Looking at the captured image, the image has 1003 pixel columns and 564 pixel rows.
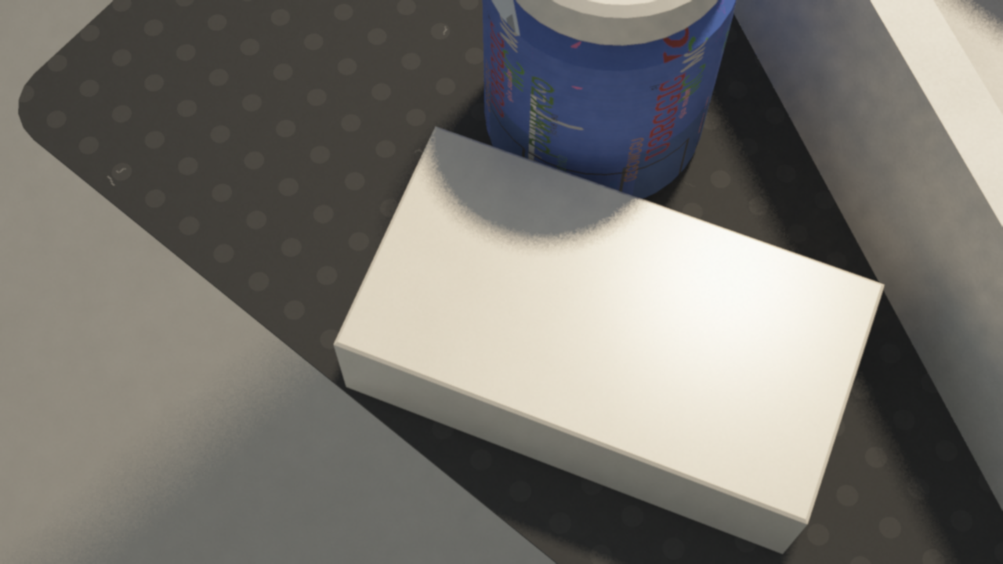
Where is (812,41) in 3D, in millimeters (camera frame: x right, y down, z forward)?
(80, -62, 382)

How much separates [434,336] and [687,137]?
8.6 centimetres

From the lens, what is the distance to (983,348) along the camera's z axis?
350 mm

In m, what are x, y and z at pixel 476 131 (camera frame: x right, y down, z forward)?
(-0.007, -0.042, 0.413)

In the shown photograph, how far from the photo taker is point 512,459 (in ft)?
1.237

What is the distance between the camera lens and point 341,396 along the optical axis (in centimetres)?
131.6

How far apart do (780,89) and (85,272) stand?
3.458 feet

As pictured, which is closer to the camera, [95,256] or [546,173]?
[546,173]

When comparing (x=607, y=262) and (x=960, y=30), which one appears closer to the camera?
(x=607, y=262)

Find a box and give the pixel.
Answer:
(610,338)

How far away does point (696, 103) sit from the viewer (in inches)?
14.36

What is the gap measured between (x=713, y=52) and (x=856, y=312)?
2.83 inches

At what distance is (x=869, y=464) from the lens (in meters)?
0.377

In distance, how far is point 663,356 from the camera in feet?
1.155

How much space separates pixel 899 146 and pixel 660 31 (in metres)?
0.072

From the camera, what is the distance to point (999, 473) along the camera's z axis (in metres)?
0.366

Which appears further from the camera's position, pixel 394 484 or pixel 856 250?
pixel 394 484

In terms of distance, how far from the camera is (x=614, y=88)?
339mm
